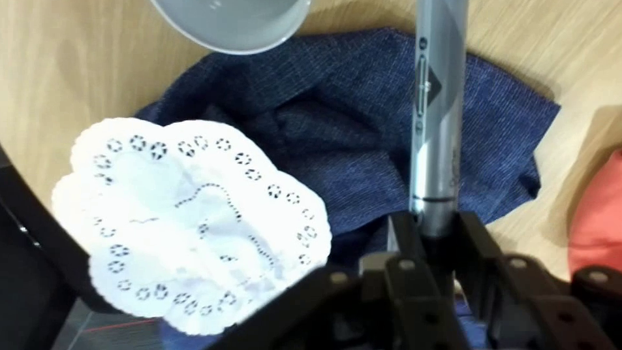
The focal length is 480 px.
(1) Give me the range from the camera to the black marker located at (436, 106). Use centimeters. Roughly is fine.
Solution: 15cm
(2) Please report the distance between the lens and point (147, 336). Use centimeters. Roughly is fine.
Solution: 216cm
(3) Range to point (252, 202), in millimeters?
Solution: 381mm
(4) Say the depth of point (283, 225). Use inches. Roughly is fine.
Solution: 15in
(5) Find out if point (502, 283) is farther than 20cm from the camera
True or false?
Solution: false
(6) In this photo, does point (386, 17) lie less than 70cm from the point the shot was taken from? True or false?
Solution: true
